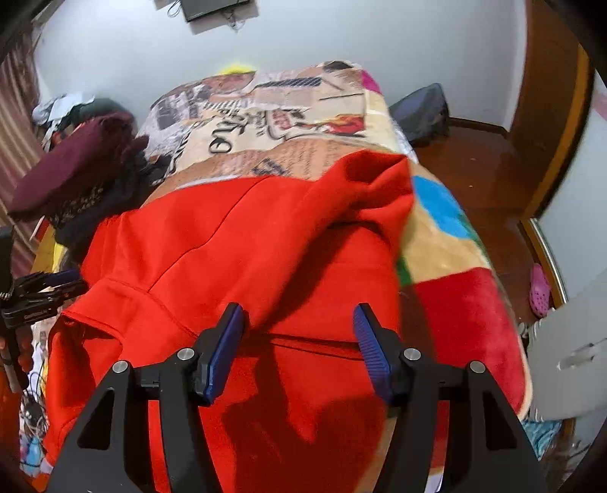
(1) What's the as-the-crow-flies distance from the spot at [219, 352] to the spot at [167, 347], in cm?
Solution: 7.6 centimeters
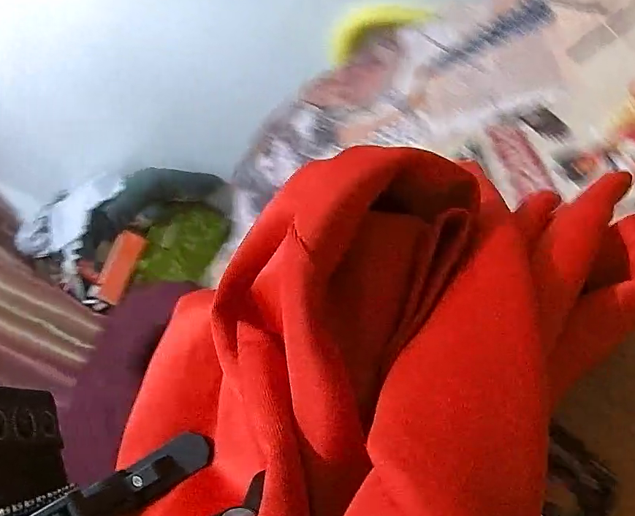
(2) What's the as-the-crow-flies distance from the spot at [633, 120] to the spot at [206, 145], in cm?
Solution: 160.1 centimeters
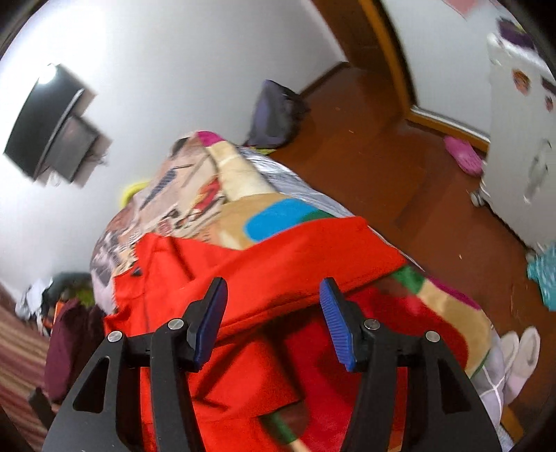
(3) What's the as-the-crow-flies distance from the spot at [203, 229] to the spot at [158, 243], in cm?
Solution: 8.9 centimeters
